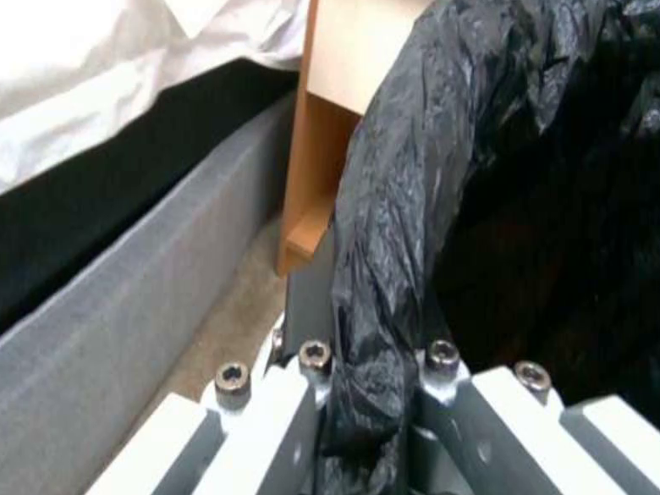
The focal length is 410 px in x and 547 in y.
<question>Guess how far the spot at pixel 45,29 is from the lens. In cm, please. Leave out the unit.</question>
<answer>24.0</answer>
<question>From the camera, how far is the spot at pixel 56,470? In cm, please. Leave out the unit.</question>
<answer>40.5</answer>
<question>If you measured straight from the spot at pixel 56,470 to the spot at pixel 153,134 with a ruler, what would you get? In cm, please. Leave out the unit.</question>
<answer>29.0</answer>
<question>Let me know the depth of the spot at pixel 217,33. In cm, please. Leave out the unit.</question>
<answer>42.6</answer>
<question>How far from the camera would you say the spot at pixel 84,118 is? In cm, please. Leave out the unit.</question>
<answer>30.5</answer>
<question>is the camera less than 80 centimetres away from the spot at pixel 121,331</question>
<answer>yes</answer>
